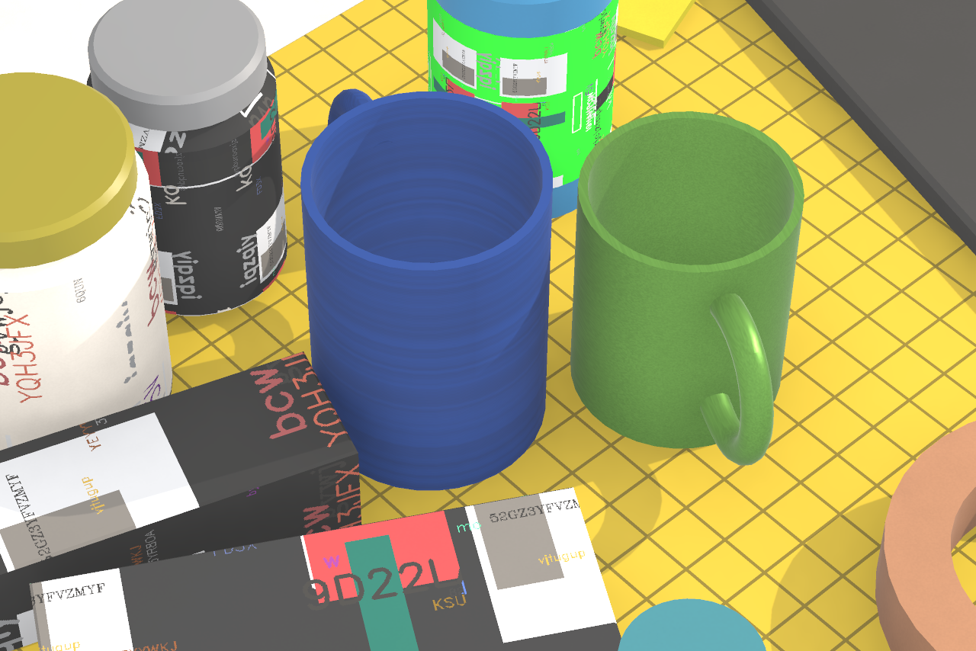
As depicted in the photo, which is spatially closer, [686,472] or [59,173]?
[59,173]

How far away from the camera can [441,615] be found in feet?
2.59

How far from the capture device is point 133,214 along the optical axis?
824 millimetres

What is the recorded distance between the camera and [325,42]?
1.01 m

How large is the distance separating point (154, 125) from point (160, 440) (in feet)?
0.32

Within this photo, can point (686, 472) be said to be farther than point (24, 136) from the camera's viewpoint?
Yes

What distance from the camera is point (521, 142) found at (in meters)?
0.84

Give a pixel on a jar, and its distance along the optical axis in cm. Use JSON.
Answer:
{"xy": [200, 142], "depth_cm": 86.1}

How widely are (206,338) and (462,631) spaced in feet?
0.58

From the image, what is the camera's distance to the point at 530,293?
0.83 m

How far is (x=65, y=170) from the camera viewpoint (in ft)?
2.66

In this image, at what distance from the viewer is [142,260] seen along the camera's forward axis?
83.3cm

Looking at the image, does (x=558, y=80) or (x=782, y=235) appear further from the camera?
(x=558, y=80)

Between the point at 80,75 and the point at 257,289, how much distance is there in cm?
126.9

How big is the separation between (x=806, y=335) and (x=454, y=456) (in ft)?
0.44

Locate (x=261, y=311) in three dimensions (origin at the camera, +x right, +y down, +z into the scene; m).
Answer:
(-0.076, -0.005, 0.926)

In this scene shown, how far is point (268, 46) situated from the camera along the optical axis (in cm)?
217.5

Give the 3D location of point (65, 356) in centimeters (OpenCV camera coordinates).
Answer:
(-12.7, 0.9, 83.1)
